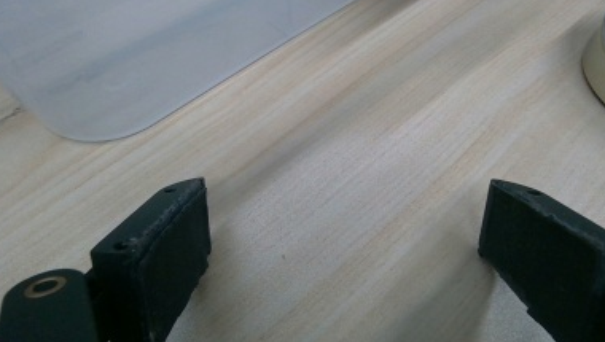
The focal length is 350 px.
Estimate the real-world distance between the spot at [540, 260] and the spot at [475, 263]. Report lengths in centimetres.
3.1 cm
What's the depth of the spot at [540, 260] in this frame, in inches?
2.7 in
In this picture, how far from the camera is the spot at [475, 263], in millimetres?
99 mm
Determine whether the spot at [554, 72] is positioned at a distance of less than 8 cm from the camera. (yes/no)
no
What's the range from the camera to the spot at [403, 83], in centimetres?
13.3 cm
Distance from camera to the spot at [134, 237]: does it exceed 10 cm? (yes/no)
no
